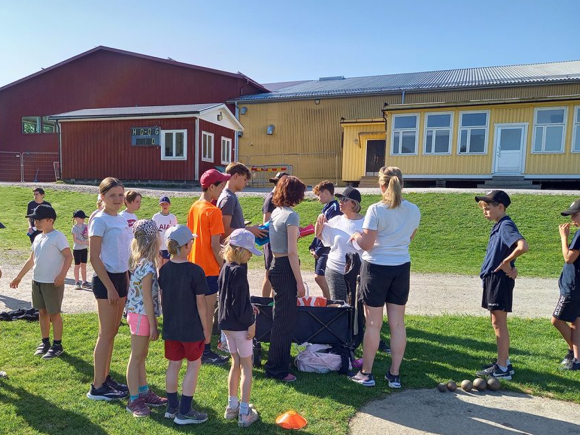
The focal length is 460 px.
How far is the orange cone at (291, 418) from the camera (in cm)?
394.7
